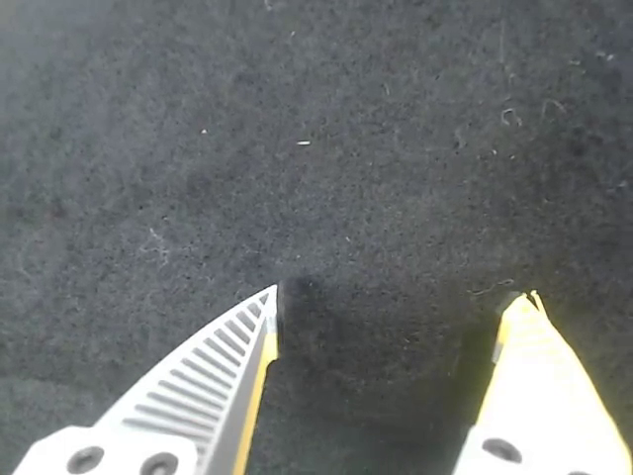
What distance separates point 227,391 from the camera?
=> It's 8.9 centimetres away.
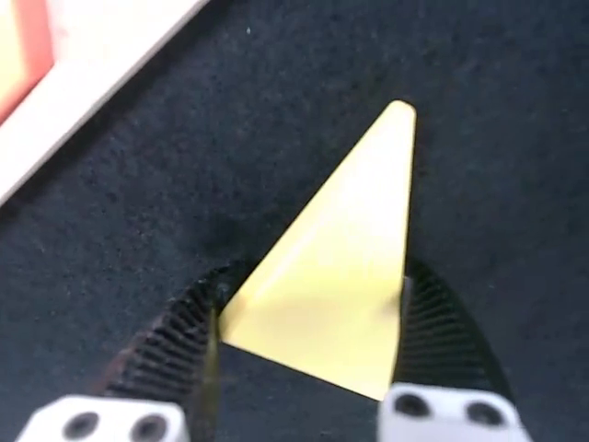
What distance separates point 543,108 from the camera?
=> It's 9.1 centimetres away.
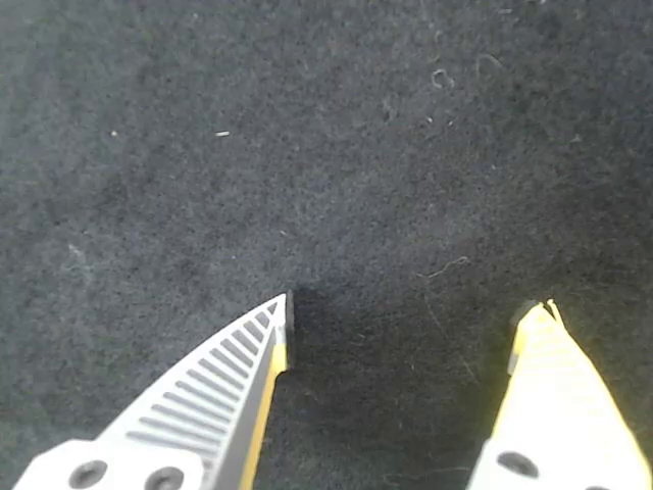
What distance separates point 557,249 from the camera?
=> It's 11.9 centimetres away.
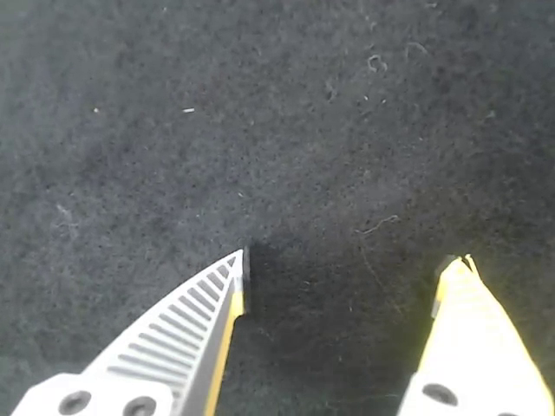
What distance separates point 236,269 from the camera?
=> It's 11.0 centimetres away.
